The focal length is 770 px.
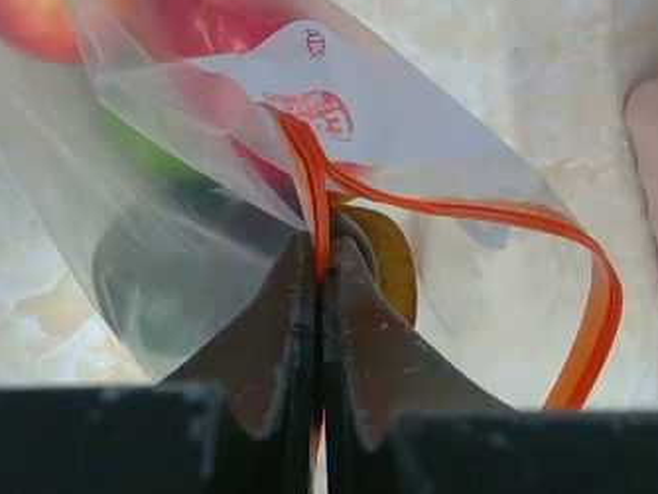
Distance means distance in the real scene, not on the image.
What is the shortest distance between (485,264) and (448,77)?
112 millimetres

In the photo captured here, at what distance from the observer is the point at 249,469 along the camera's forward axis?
46mm

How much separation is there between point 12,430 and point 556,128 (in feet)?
1.416

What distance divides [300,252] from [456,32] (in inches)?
11.44

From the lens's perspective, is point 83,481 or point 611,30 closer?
point 83,481

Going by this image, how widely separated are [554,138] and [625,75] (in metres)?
0.057

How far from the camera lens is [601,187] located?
45.8 centimetres

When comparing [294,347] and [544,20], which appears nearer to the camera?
[294,347]

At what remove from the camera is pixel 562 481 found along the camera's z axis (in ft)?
0.109

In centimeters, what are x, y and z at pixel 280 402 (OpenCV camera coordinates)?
(-0.5, 1.5, 7.6)

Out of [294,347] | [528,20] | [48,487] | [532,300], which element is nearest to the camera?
[48,487]

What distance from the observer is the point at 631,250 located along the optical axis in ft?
1.581

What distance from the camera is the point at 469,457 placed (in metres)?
0.034

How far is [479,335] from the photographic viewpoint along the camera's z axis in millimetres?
462

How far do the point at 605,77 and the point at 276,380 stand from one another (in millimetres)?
403

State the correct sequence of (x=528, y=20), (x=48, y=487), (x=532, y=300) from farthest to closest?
(x=532, y=300) → (x=528, y=20) → (x=48, y=487)

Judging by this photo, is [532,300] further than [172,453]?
Yes

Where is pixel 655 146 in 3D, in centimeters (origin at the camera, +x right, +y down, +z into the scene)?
(18.1, -5.6, 42.4)

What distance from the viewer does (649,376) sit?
0.521 m

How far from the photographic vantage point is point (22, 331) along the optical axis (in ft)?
1.206

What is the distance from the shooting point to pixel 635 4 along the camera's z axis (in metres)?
0.426

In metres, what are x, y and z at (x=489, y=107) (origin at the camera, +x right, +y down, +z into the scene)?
(0.087, -0.076, 0.415)

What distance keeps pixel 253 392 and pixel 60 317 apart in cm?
31.6
